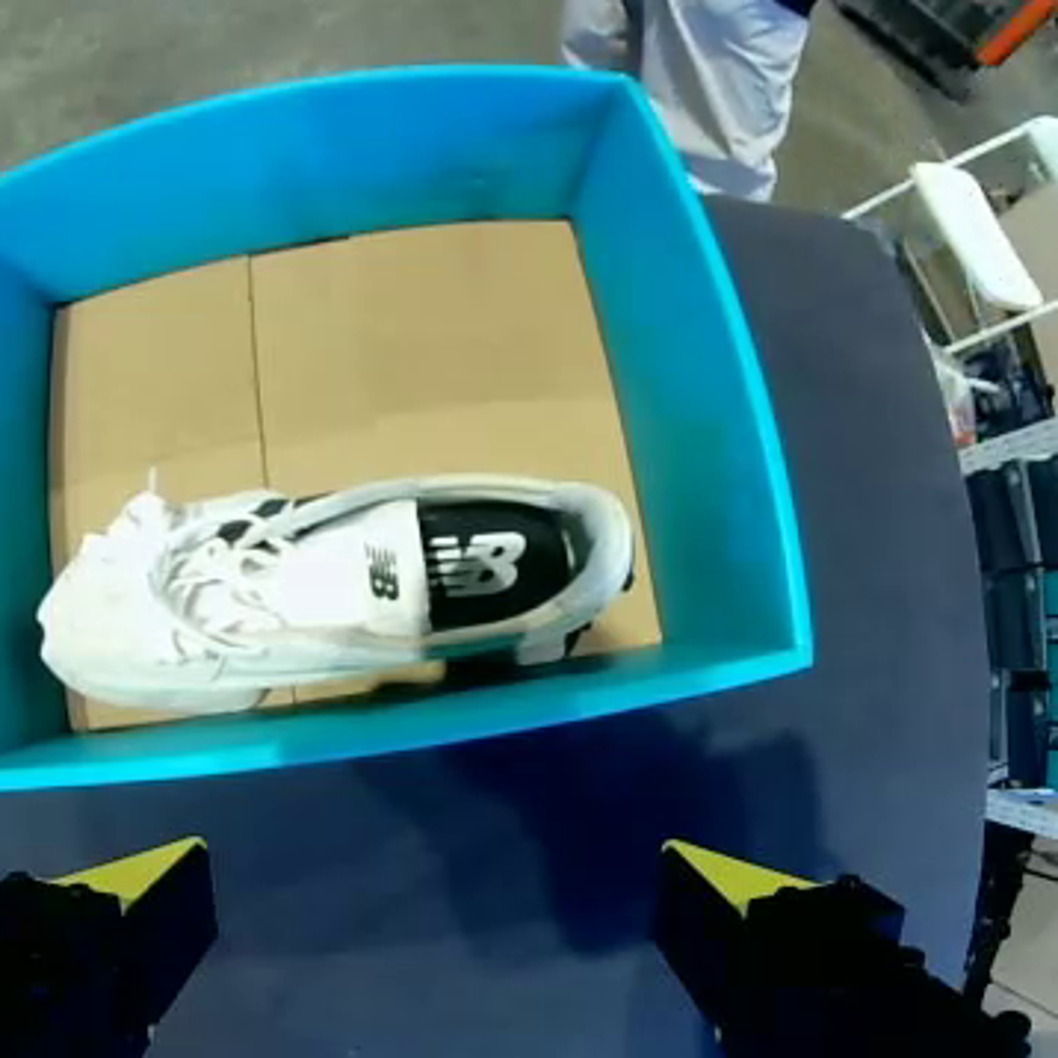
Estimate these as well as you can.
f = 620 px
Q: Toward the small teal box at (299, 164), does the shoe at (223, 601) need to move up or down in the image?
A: up
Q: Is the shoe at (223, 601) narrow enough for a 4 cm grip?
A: no
